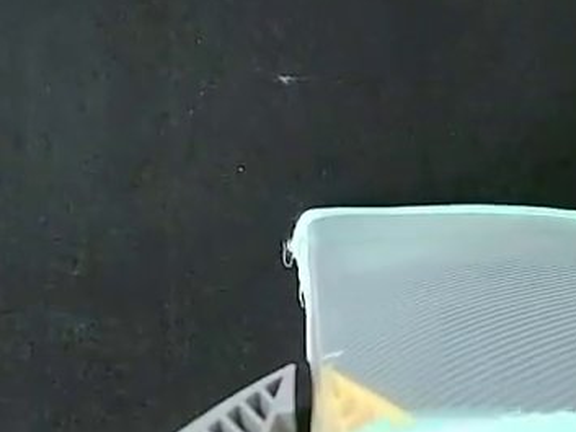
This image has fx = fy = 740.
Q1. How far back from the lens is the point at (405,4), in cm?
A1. 31.0 cm.

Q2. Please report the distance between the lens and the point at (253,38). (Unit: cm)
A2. Close to 31.2 cm.

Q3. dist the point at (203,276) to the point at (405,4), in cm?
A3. My estimate is 13.9 cm.

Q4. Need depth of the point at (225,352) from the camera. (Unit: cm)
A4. Its depth is about 28.8 cm.

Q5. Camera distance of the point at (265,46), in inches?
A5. Roughly 12.2 in.

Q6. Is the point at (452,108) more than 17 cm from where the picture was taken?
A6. yes

